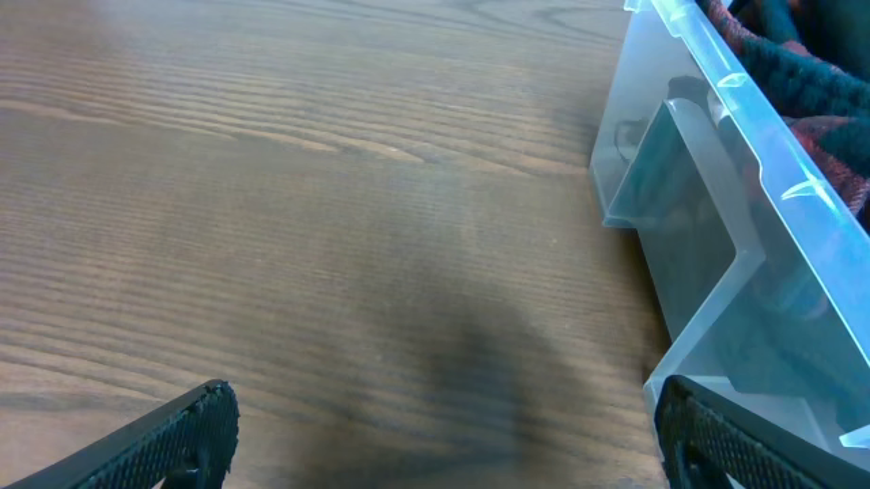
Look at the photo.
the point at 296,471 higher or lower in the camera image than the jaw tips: Lower
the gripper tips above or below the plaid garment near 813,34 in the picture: Below
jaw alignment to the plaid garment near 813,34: Right: 0.145 m and up: 0.071 m
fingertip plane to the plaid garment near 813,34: 0.117 m
